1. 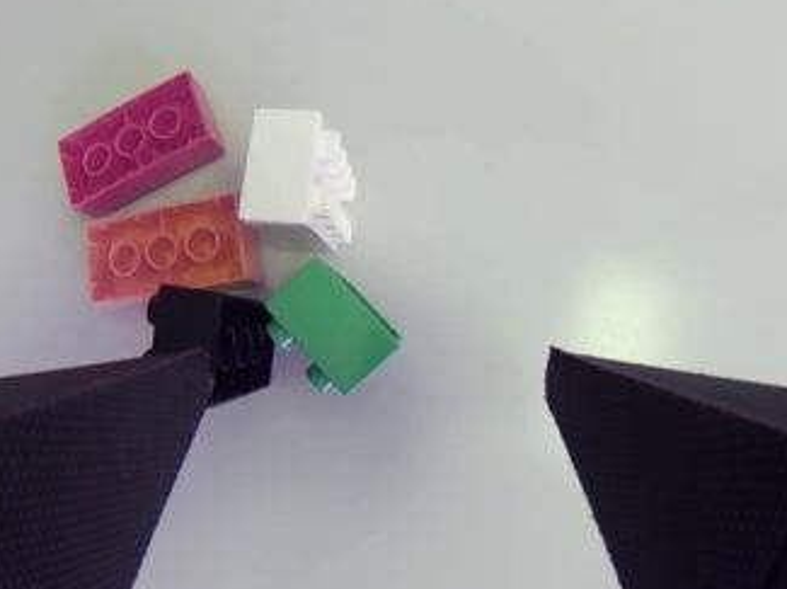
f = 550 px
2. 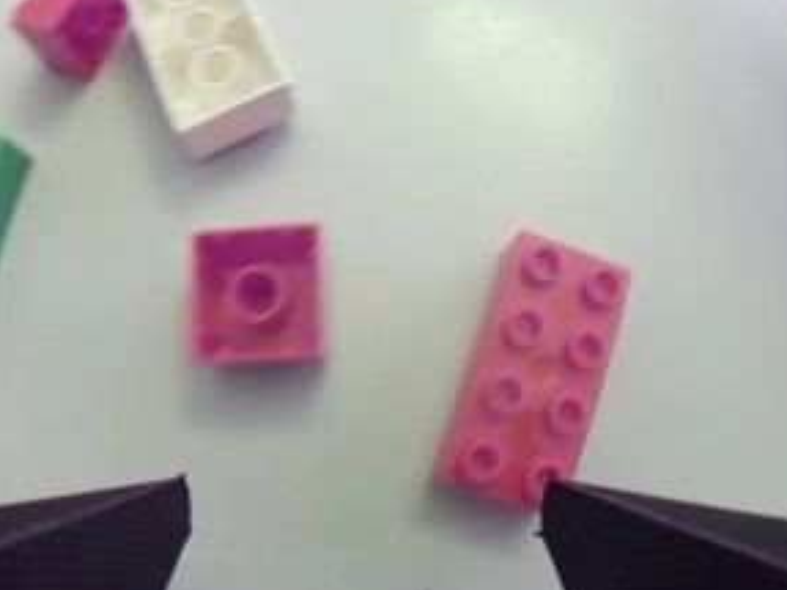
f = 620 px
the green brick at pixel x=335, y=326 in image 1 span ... 1.2 inches
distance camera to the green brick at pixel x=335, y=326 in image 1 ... 5.3 inches
